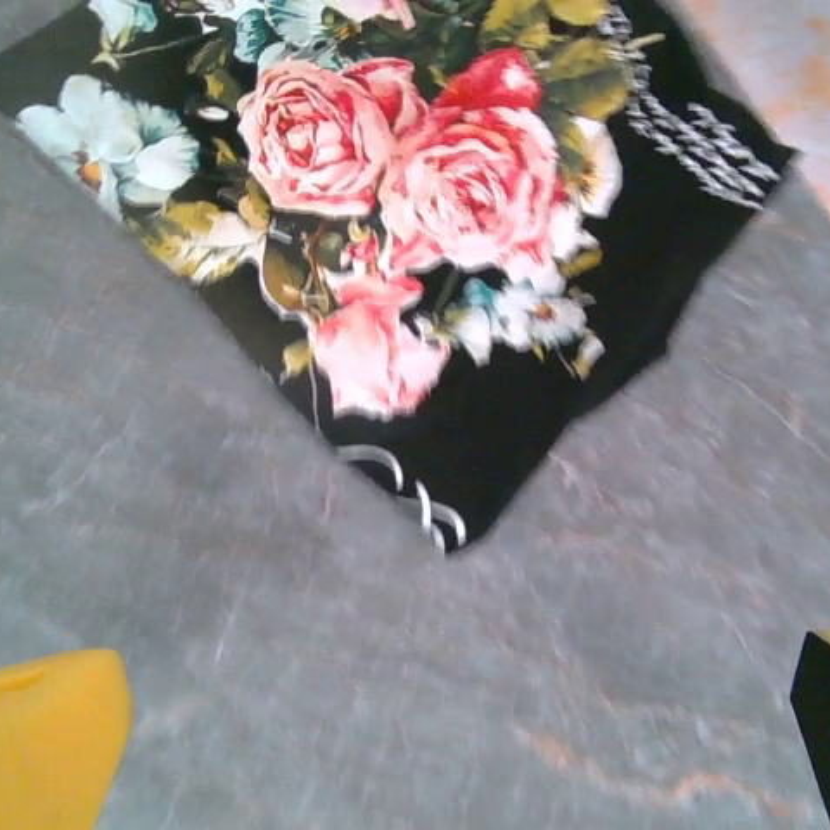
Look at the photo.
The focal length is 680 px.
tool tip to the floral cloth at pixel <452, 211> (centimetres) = 20.4
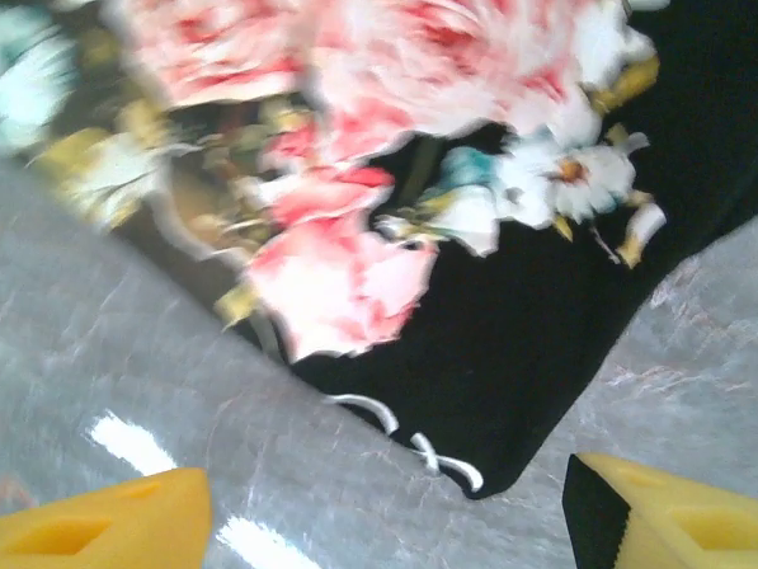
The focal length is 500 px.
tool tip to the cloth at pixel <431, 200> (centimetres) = 8.1
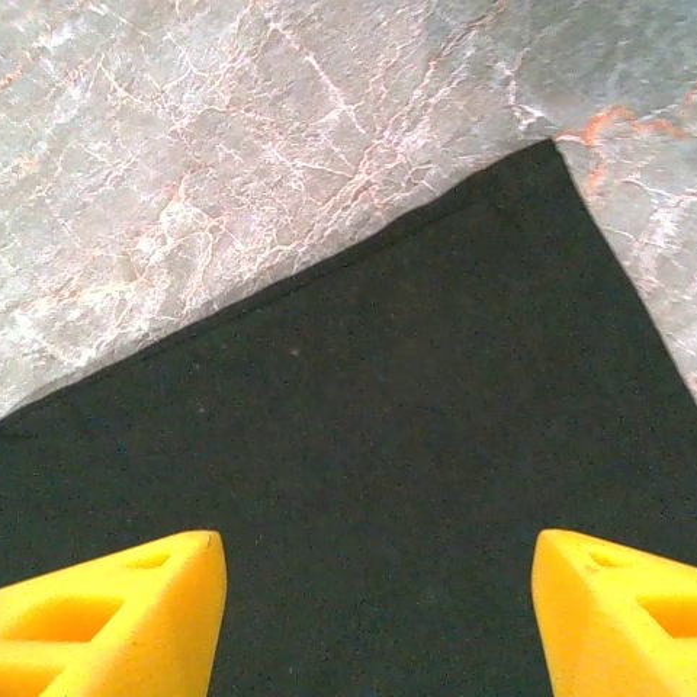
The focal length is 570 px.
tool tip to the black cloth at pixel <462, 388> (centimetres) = 9.6
